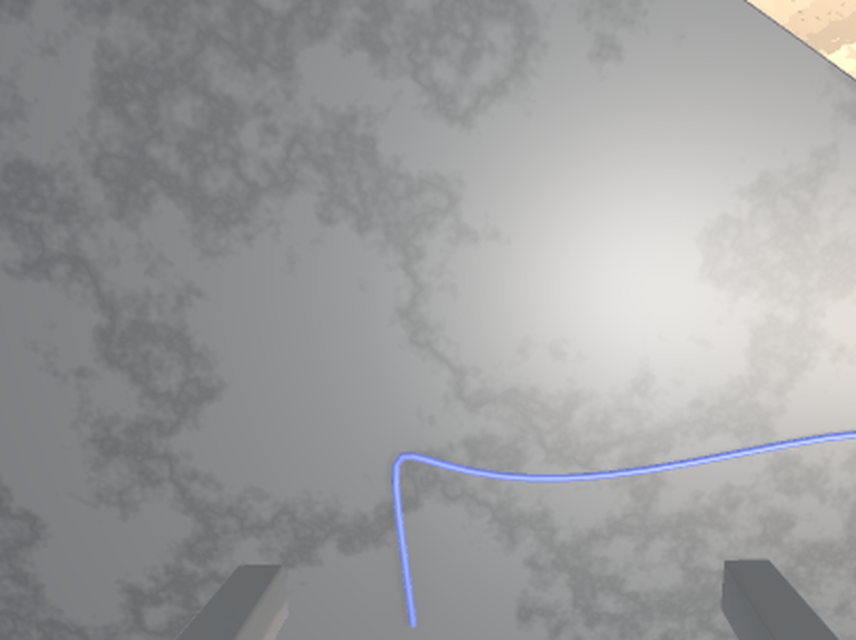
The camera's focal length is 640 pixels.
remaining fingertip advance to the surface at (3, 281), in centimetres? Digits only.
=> 20.9
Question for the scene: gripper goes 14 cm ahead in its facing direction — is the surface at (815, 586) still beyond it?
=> yes
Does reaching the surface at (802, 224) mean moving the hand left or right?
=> right
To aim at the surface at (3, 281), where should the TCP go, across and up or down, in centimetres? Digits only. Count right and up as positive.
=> [-25.4, +4.5]
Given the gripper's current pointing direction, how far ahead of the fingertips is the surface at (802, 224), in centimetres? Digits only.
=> 22.2
